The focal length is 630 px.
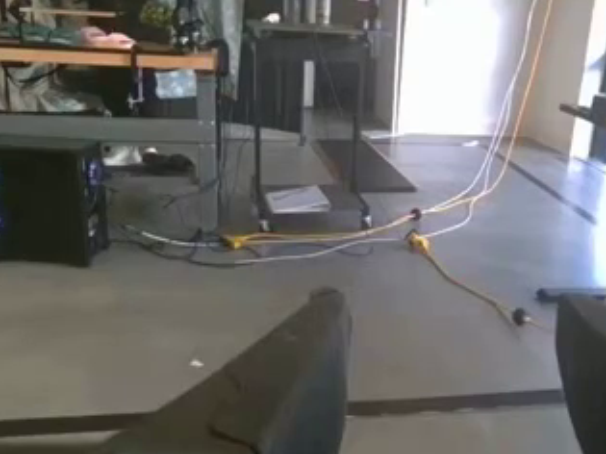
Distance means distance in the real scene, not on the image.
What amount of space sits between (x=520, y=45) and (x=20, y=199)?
3.90 m

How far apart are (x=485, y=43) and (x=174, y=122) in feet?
10.19

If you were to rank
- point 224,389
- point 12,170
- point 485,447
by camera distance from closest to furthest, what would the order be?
point 224,389
point 485,447
point 12,170

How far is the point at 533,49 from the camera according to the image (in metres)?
4.87

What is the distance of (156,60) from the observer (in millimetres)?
2615

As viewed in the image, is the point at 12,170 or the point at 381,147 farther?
the point at 381,147

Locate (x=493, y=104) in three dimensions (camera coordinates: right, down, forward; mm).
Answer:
(1605, -1028, 5105)

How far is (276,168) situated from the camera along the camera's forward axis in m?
3.81

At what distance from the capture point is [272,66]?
3.30m

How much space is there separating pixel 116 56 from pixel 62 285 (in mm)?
918

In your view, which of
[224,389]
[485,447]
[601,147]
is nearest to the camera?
[224,389]

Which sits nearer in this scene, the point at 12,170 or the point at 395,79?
the point at 12,170

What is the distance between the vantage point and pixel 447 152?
4.69 meters

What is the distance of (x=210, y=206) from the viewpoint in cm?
298.2

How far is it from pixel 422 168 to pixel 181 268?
2.11 metres

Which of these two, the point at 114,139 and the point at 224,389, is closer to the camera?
the point at 224,389

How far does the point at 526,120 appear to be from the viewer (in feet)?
16.78

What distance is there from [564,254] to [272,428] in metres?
3.10

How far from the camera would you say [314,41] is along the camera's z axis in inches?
116.22

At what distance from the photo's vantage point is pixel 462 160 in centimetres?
451.7

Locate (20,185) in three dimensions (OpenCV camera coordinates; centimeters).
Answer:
(-109.8, -16.3, 263.4)

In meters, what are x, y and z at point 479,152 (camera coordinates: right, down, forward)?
(1.378, -0.576, 4.731)

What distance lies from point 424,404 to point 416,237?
130.2 centimetres
